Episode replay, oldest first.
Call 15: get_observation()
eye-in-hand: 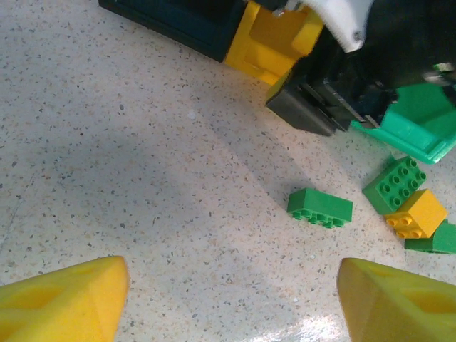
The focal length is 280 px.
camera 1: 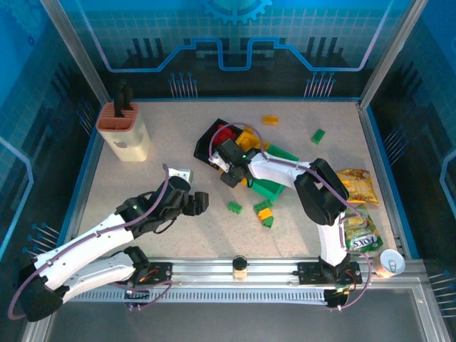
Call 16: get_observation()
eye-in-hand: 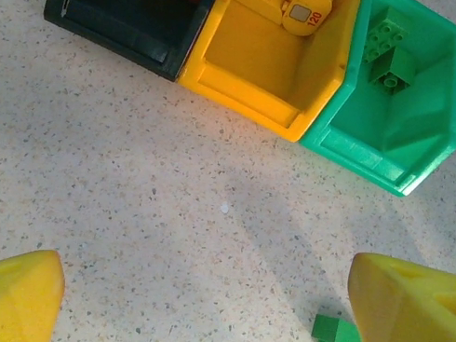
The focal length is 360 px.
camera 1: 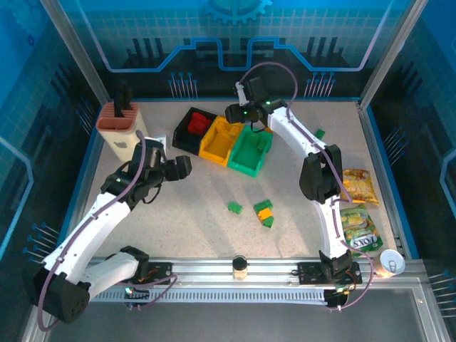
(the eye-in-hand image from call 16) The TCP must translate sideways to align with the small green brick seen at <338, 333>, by 10.5 cm right.
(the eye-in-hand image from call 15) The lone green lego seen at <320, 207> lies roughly 16.5 cm from the fingertips.
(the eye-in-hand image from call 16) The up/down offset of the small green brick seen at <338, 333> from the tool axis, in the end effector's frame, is 19.0 cm down.
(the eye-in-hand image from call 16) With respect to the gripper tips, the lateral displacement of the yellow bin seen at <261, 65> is 5.7 cm right.
